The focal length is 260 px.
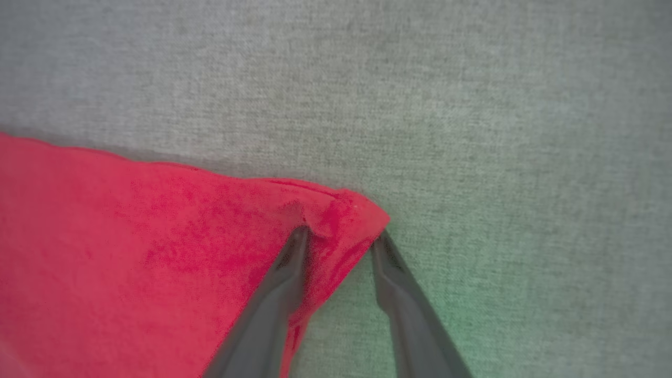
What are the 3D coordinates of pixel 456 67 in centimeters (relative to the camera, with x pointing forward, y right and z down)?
(9.2, 4.4, -4.3)

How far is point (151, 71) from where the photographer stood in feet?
0.346

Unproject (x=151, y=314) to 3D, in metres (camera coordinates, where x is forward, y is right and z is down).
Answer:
(0.099, -0.072, 0.050)

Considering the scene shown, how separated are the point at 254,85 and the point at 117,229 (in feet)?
0.253

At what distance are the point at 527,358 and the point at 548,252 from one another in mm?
42

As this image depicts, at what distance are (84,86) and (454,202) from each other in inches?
6.45

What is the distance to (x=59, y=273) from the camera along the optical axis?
0.102m

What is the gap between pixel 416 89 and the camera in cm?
9.3

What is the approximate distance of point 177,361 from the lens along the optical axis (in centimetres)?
9.9

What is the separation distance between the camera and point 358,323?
101 millimetres

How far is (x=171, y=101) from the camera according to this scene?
0.104 m

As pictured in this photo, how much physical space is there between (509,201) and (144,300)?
14.3 cm

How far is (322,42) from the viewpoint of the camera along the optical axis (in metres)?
0.097

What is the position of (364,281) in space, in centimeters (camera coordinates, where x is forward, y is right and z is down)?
(9.9, 1.1, 3.6)

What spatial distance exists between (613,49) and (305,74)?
113 millimetres

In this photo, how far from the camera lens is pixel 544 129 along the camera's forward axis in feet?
0.295

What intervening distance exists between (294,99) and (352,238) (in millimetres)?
56

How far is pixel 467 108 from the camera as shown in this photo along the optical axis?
0.301 ft
